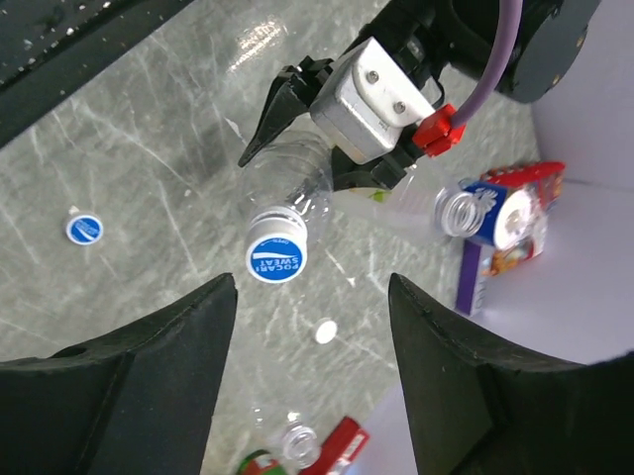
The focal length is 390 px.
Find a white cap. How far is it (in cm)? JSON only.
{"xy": [275, 257], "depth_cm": 18.6}
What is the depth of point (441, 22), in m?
0.23
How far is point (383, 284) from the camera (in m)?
0.66
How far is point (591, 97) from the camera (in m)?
0.69
